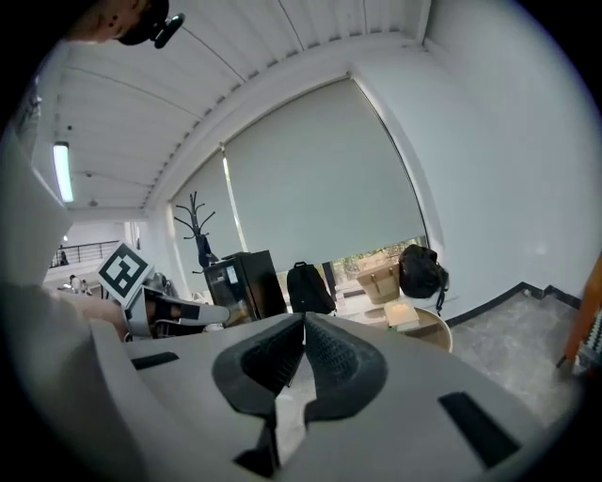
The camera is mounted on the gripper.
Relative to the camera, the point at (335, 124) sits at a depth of 115.6 cm.
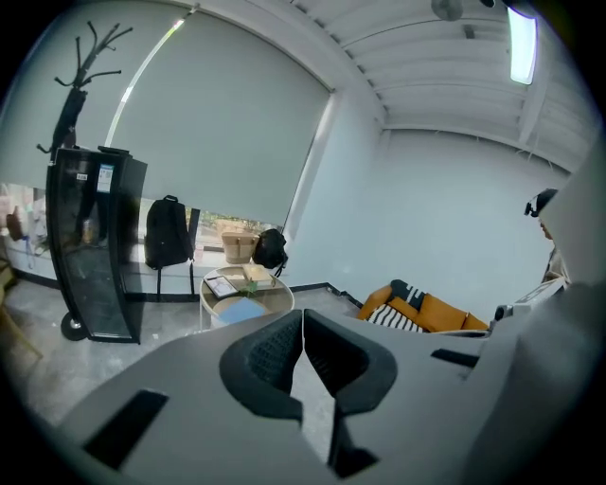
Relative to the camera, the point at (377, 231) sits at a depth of 194.8 cm.
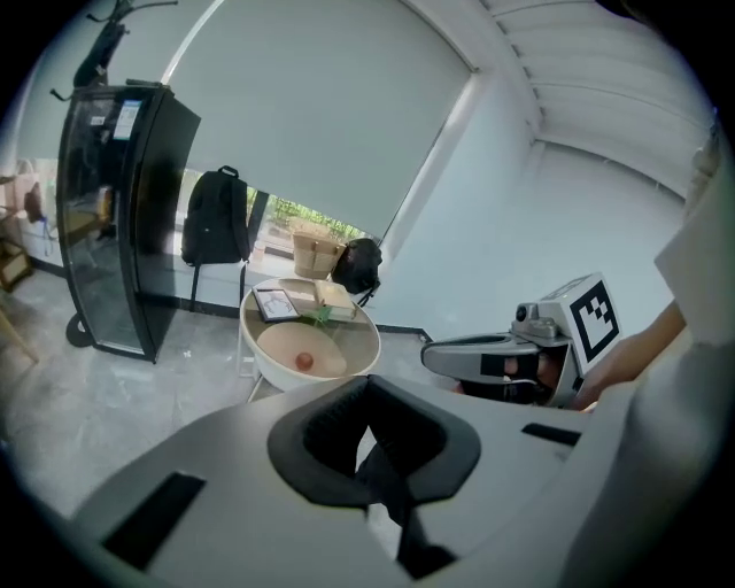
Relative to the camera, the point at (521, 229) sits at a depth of 139.8 cm.
